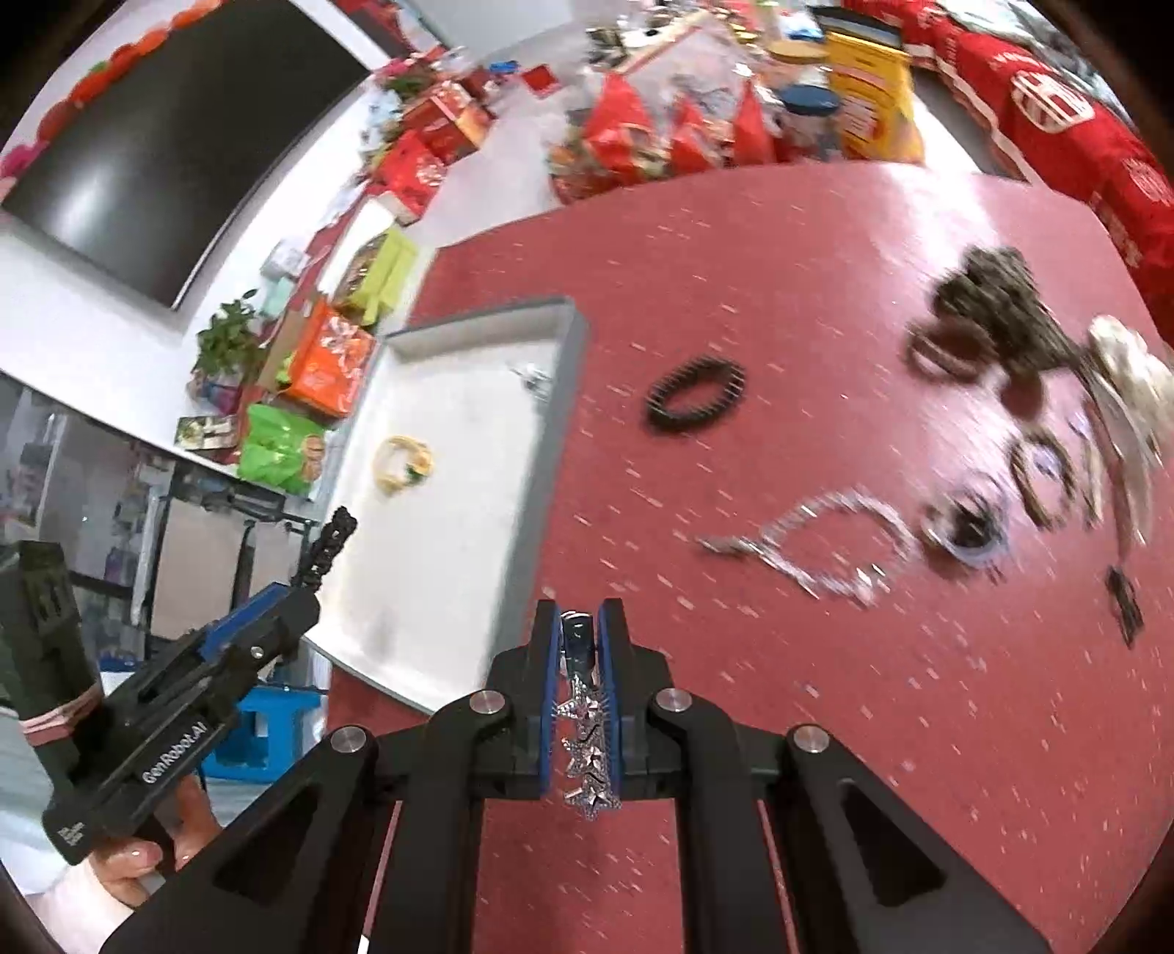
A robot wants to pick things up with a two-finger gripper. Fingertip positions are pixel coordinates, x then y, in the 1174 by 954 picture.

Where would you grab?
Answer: [[685, 358], [709, 436]]

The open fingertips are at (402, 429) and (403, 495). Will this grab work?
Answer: Yes

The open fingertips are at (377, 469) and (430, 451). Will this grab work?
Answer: No

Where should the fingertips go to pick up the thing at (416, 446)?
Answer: [[378, 480], [448, 451]]

